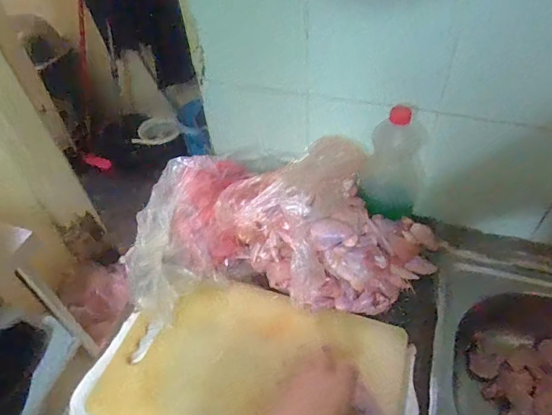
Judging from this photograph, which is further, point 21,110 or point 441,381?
point 21,110

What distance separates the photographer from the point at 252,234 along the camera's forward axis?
656 mm

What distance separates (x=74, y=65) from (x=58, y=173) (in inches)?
30.36

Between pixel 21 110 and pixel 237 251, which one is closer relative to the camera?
pixel 237 251

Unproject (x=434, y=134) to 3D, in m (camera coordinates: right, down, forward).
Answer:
(0.245, -0.113, 0.637)

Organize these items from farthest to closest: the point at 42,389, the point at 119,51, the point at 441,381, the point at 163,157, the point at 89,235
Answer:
the point at 163,157, the point at 119,51, the point at 89,235, the point at 42,389, the point at 441,381

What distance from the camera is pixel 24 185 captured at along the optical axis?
1307mm

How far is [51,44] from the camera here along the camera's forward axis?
180.5 centimetres

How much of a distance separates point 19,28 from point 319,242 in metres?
1.735

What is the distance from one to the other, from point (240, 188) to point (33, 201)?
975 millimetres

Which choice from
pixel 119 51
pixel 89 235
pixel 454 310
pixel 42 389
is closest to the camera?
pixel 454 310

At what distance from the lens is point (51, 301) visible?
1.164 m

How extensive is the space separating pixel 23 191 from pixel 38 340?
47.4 cm

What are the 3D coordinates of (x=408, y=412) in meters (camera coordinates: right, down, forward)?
(0.173, 0.269, 0.540)

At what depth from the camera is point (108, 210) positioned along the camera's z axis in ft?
7.090

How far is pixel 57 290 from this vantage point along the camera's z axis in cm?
146.7

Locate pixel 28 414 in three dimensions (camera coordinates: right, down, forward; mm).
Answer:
(-658, 550, 1094)

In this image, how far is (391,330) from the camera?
1.980 ft

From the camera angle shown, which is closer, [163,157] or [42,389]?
[42,389]

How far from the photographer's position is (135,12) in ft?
6.045

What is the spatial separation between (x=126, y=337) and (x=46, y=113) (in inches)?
64.62

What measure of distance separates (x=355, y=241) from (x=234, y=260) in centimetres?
20.0

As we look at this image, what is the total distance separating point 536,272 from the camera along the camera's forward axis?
0.684 metres
